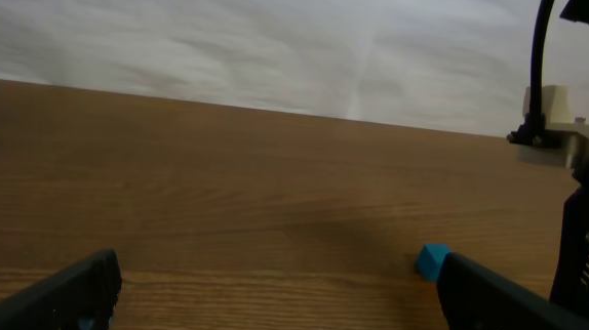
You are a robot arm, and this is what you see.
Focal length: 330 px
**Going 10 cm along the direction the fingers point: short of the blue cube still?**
Yep.

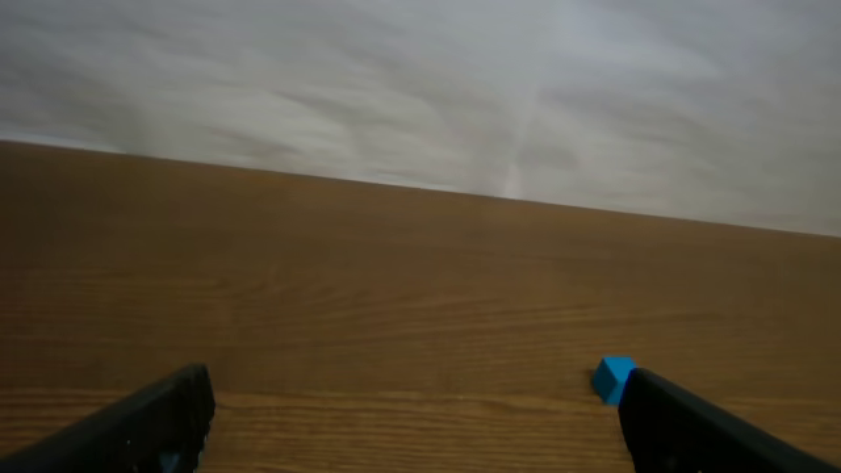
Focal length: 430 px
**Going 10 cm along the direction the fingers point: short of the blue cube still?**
Yep.

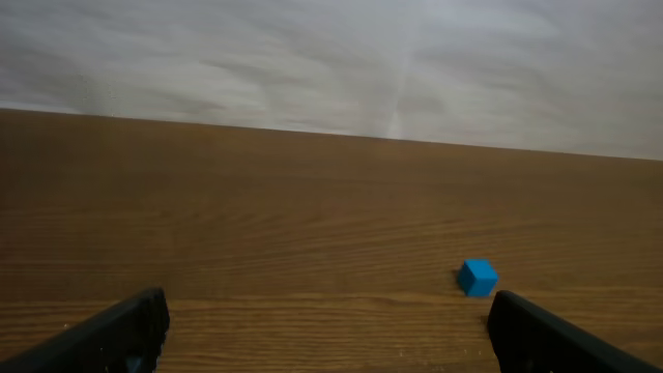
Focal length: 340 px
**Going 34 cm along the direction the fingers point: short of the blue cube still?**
Nope.

